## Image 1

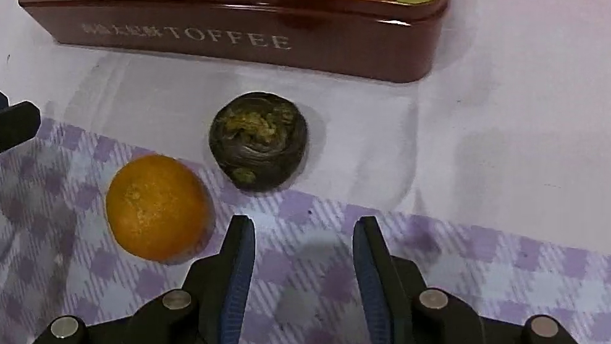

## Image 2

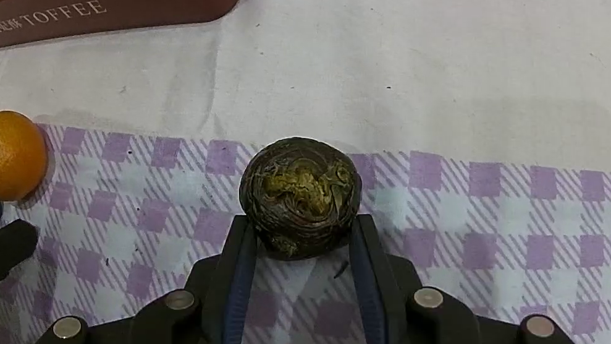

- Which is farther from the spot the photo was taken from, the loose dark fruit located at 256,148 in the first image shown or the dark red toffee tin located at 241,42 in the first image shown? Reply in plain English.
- Between the loose dark fruit located at 256,148 in the first image shown and the dark red toffee tin located at 241,42 in the first image shown, the greater distance from the camera belongs to the dark red toffee tin.
